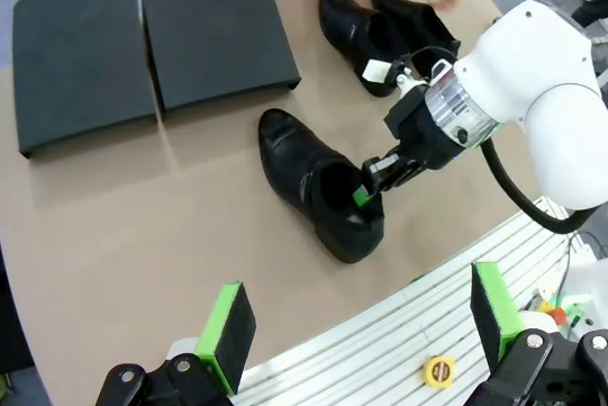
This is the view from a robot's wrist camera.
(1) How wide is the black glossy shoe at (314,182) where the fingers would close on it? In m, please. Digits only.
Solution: 0.100
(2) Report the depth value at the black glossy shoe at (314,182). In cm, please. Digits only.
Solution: 52.1
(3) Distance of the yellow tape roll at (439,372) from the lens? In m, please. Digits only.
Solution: 0.674
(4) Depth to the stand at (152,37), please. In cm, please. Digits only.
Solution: 53.4
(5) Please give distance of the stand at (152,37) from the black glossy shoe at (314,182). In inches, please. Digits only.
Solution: 12.8
